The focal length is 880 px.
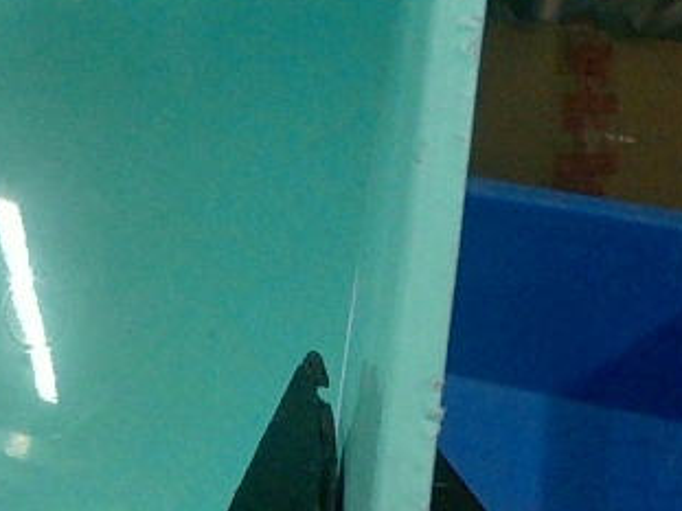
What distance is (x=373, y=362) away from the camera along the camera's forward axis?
3.22 inches

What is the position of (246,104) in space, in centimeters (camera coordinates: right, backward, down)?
(-1.8, -16.6, -2.9)

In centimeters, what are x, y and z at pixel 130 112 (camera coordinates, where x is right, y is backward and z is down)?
(-4.2, -16.8, -2.8)

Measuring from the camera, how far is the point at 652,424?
0.67 m

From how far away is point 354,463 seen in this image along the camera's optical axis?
0.08 metres

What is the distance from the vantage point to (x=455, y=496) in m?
0.08

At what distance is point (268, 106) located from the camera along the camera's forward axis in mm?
166

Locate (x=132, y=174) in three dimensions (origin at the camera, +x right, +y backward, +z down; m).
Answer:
(-0.041, -0.167, -0.016)

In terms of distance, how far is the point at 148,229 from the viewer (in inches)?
6.50

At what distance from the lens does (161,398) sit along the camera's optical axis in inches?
6.37

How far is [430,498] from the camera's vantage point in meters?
0.08

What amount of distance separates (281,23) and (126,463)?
88 mm

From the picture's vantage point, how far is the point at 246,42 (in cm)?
16.6
